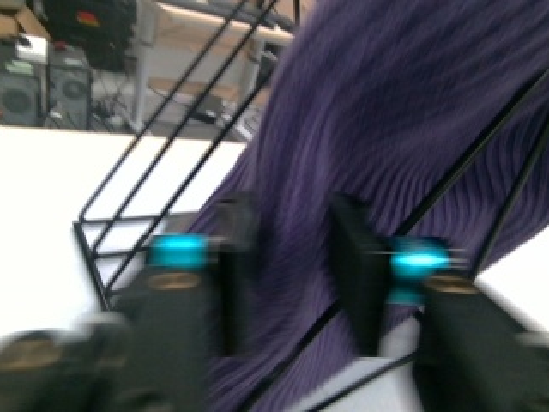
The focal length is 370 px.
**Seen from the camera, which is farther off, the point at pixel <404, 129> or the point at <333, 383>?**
point at <333, 383>

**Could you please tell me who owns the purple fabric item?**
I can't tell from the photo who owns it.

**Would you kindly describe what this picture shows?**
A purple ribbed fabric item lies against a black wire rack on a white surface, with blurry dark gripper fingers in the foreground and speakers and cables in the background.

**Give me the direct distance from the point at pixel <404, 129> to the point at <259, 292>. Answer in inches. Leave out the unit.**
2.2

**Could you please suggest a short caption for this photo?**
Purple ribbed fabric on a black wire rack

